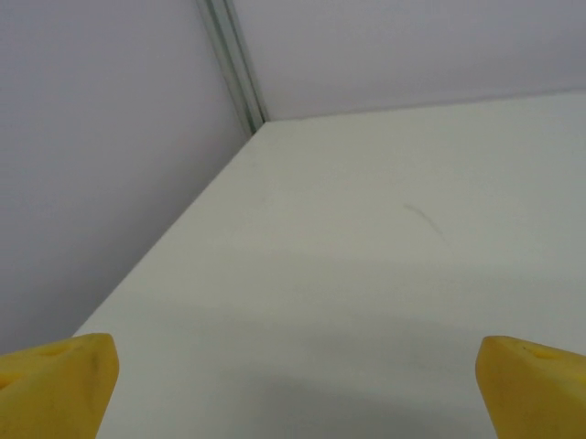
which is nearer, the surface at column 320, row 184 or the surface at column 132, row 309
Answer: The surface at column 132, row 309.
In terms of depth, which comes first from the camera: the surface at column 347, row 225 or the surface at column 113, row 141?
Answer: The surface at column 347, row 225.
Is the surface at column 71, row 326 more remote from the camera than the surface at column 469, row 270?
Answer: Yes.
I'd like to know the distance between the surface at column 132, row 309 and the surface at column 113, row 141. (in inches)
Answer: 7 inches.
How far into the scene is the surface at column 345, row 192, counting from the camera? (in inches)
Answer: 13 inches.
